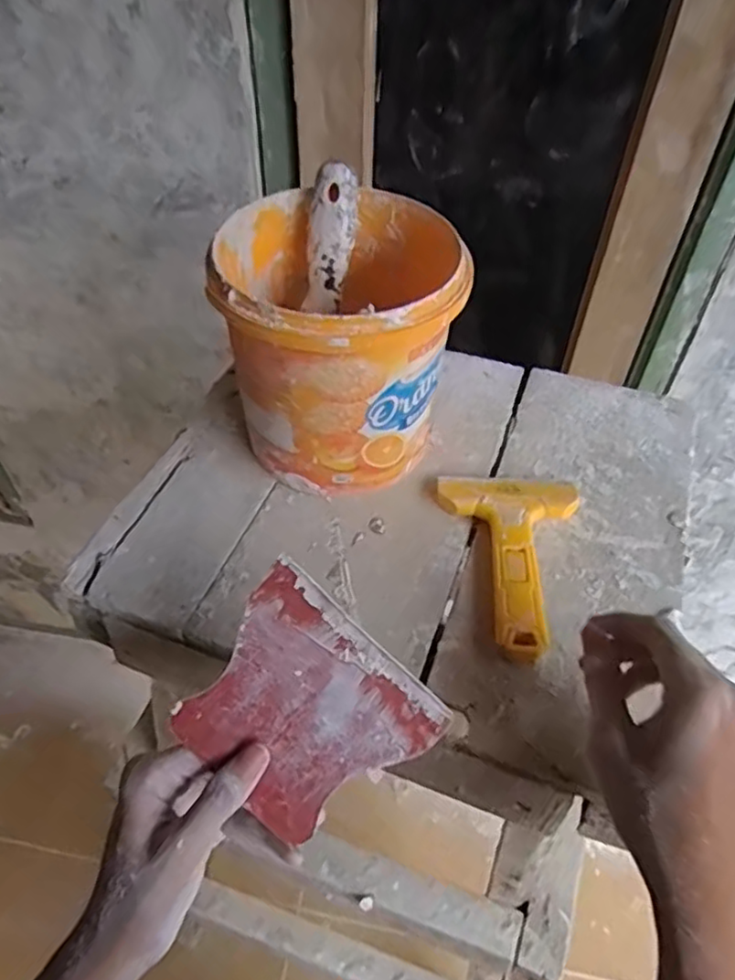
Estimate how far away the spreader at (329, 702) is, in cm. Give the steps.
Endpoints: (261, 581), (436, 745)
Actual span ≈ 12.4 cm
Apparent span = √((436 − 261)² + (745 − 581)²) = 240 px
Focal length ≈ 660 px
Depth = focal length × actual span ÷ apparent span = 660 × 12.4 ÷ 240 = 34.1 cm
